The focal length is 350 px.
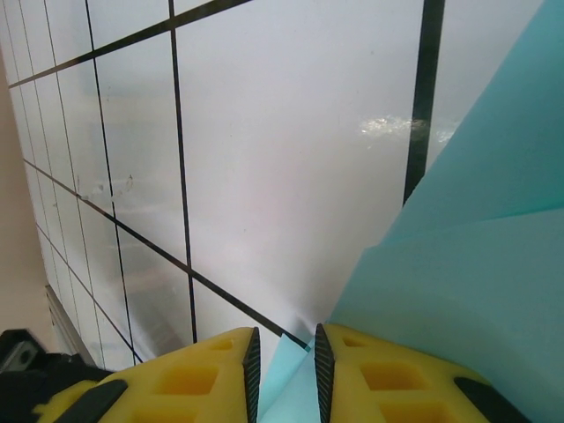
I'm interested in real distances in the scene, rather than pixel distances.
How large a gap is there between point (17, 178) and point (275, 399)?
59.6 cm

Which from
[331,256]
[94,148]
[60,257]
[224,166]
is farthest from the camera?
[60,257]

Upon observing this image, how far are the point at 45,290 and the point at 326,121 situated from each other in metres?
0.689

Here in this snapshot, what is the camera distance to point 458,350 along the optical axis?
0.065 metres

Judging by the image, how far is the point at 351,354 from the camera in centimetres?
7.2

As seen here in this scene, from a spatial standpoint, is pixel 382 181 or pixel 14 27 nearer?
pixel 382 181

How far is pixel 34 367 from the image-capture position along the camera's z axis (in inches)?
6.63

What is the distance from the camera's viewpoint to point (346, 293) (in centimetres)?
8.8

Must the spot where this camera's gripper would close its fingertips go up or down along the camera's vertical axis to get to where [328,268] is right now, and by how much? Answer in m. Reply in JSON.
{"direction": "up", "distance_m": 0.020}

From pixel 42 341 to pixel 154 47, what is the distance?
0.686m

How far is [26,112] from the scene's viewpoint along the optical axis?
413mm

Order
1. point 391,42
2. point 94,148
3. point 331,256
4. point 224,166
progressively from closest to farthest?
point 391,42, point 331,256, point 224,166, point 94,148

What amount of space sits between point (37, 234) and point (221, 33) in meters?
0.610

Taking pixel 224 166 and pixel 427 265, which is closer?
pixel 427 265

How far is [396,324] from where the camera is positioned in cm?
7.6

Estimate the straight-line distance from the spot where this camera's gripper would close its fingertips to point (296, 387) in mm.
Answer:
24

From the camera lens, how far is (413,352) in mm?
73

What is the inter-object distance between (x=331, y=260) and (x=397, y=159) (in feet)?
0.105

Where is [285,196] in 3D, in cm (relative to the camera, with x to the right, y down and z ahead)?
(0.1, -0.5, 9.9)

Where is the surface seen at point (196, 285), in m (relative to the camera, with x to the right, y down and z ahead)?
(-0.037, 0.031, 0.153)

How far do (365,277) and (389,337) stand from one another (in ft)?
0.047

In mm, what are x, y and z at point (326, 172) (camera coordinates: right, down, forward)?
(11, -11, 87)

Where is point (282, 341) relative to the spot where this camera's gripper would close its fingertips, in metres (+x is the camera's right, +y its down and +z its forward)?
(-0.002, 0.007, 0.020)

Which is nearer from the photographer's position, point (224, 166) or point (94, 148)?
point (224, 166)

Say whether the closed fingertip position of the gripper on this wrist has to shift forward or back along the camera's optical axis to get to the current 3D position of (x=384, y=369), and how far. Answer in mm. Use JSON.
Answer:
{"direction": "back", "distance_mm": 23}

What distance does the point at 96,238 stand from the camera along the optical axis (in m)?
0.273

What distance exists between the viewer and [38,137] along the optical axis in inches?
15.14
